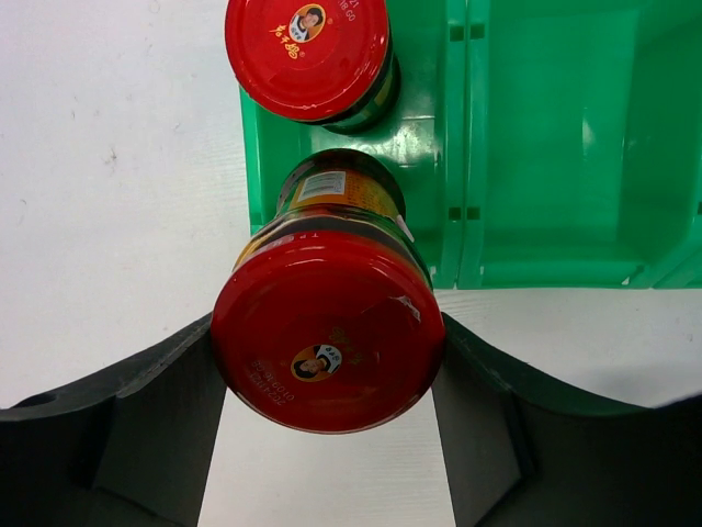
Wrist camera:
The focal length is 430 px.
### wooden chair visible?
No

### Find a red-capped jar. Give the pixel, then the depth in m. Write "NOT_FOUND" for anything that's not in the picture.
(327, 306), 0.111 m

